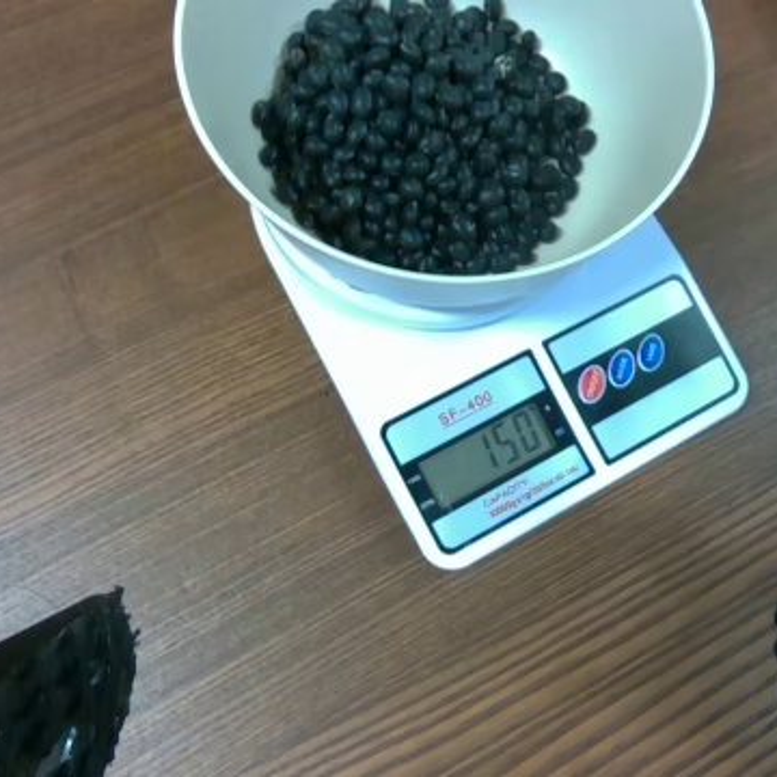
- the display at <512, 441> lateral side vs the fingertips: right
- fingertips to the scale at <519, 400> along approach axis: 175 mm
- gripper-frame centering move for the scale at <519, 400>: right: 18 mm; down: 53 mm
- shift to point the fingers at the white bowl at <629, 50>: right: 58 mm; up: 72 mm
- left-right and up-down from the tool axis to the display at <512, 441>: right: 15 mm; down: 66 mm
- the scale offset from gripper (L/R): right: 18 mm
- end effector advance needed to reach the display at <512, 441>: 166 mm
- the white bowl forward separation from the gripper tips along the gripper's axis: 222 mm
